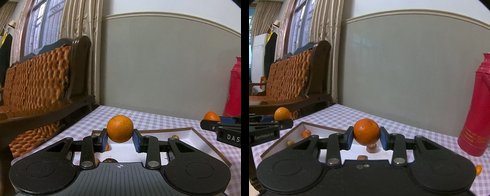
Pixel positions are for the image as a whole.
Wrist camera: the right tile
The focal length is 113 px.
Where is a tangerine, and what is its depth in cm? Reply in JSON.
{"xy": [366, 131], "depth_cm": 12.1}
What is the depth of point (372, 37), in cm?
53.2
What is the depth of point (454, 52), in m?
0.34
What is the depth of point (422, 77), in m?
0.45
